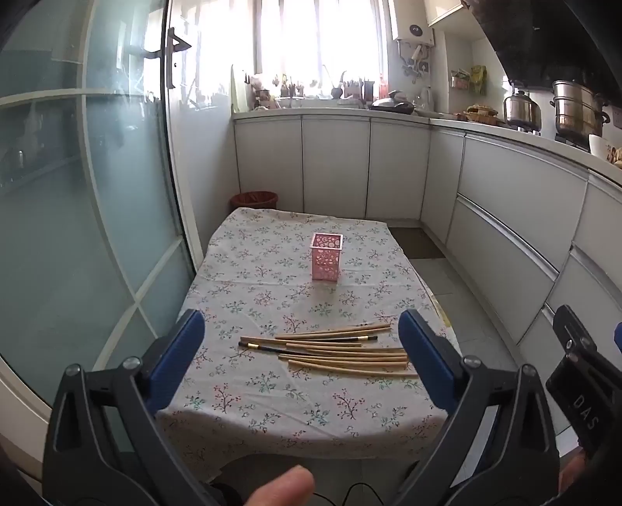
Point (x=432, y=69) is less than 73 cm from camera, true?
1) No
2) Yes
1
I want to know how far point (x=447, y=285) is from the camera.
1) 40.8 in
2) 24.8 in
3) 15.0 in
1
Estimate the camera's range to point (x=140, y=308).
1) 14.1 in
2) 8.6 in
1
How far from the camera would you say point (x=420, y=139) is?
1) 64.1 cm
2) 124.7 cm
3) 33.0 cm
2
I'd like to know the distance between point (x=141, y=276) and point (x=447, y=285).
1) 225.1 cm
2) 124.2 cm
2
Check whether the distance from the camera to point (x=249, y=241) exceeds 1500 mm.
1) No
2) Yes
1
